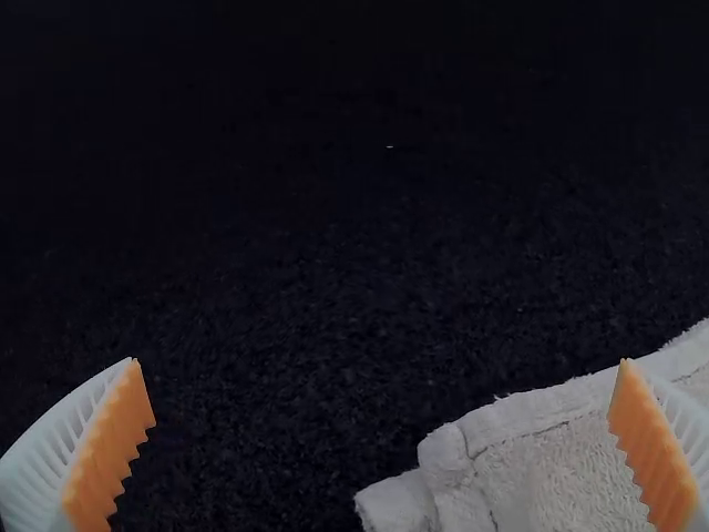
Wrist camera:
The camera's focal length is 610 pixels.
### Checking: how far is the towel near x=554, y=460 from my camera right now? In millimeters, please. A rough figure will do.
139 millimetres.

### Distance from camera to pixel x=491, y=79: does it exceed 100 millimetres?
Yes.

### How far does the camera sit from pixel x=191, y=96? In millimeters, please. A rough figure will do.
262 millimetres.

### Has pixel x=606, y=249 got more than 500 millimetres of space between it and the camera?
No.

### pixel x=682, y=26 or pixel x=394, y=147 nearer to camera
Pixel x=394, y=147.

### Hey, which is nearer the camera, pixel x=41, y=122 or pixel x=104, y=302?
Pixel x=104, y=302.

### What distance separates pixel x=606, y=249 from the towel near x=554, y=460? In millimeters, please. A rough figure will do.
95 millimetres.

